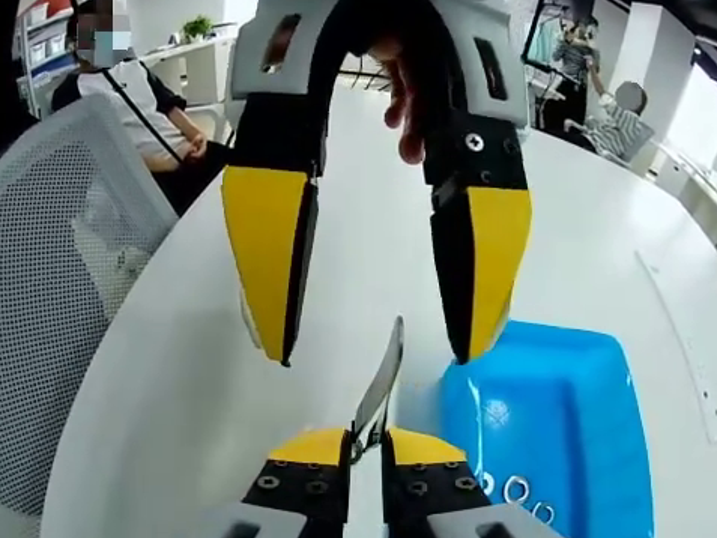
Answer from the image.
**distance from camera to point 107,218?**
21.4 cm.

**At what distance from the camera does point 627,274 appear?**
29.0 cm.

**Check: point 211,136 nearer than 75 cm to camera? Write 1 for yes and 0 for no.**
0

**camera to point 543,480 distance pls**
13.6 cm.

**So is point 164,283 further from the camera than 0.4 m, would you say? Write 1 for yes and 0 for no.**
0

